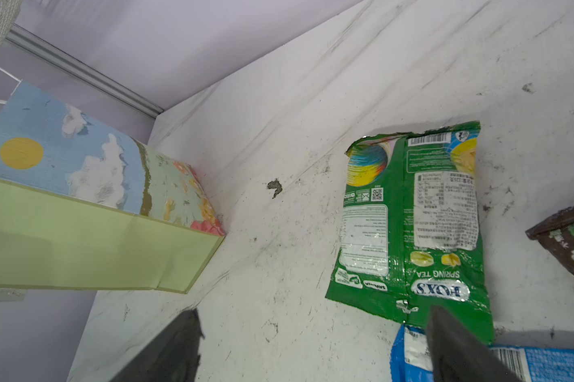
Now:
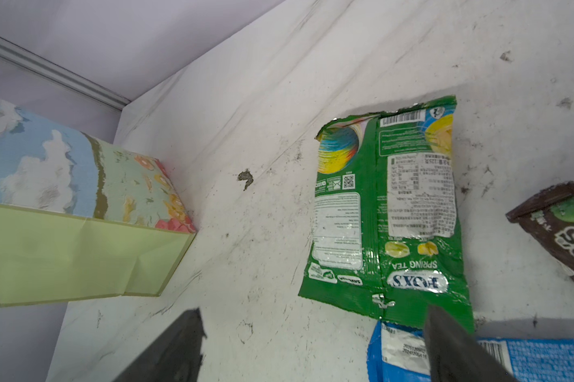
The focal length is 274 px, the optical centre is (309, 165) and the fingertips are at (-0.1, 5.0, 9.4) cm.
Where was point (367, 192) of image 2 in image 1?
[394, 205]
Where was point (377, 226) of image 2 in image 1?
[403, 237]
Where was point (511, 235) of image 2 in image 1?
[531, 251]
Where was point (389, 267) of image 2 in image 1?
[414, 275]
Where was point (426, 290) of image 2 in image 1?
[448, 298]
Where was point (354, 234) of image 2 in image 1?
[381, 243]
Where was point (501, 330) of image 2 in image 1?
[520, 340]
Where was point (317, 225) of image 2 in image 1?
[345, 233]
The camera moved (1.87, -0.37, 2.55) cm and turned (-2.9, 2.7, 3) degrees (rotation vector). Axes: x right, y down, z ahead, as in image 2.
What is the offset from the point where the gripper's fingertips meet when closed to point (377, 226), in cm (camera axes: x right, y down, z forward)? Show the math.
Match in image 1: (403, 237)
Lens distortion: small
Without the rotation = (403, 237) rotated by (2.9, -2.7, -3) degrees = (391, 217)
Shift in x = 391 - 377 = 14 px
Pixels from centre = 391 - 309 = 82 px
Depth = (focal length * move right - pixels from centre * move ahead) / shift = (274 * 1.87 - 82 * 2.55) / 14 = (512.38 - 209.1) / 14 = 303.28 / 14 = 21.7 cm
Right of the camera ~ 5.4 cm
Down from the camera ~ 4.6 cm
Offset = (right, down, depth) - fingertips = (5.4, 4.6, 21.7) - (-0.1, 5.0, 9.4) = (5.5, -0.4, 12.3) cm
Would closing now pinch that exact spot? no
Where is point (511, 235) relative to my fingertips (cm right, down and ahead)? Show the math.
Match in image 1: (531, 251)
Lens distortion: small, but non-square pixels can throw off triangulation
Depth by eye ~ 18.9 cm
Right of the camera ~ 14.0 cm
Down from the camera ~ 4.5 cm
Offset = (right, down, depth) - fingertips = (14.0, 4.5, 18.9) - (-0.1, 5.0, 9.4) = (14.1, -0.5, 9.5) cm
Would closing now pinch that exact spot? no
